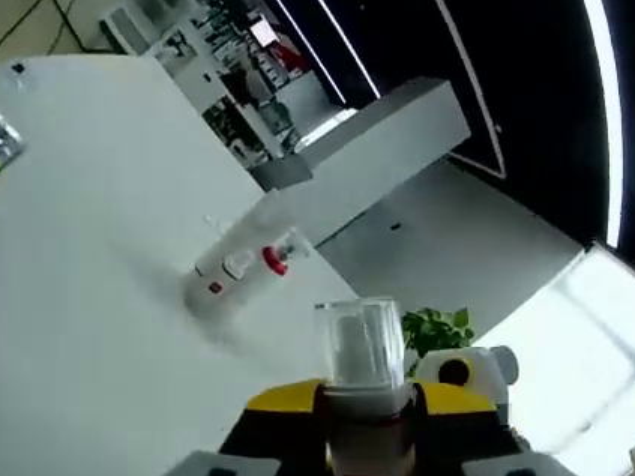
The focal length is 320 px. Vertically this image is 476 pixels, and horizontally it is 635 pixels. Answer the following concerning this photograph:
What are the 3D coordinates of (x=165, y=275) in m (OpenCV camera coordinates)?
(-0.204, 0.048, 0.387)

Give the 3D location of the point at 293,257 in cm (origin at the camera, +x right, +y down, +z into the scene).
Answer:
(-3.2, 2.6, 42.0)

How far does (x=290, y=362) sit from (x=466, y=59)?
9.697ft

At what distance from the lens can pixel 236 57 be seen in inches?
106.22

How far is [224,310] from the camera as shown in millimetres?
395

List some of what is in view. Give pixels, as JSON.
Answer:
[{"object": "clear cap", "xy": [364, 344]}, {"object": "white table", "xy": [53, 314]}]

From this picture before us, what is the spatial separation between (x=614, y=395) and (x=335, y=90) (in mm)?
5667

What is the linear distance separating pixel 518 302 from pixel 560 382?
834 millimetres

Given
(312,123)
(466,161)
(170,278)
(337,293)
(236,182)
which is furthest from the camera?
(312,123)

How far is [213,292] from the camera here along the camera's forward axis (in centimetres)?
38.2

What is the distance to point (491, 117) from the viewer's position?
264.5 centimetres

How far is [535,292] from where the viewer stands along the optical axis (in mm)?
2258

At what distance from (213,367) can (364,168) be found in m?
2.817

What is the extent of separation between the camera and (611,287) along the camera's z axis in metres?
1.770

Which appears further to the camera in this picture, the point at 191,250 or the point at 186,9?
the point at 186,9

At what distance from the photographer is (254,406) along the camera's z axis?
9.1 cm

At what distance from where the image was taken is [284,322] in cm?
62.8

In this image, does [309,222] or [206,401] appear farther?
[309,222]
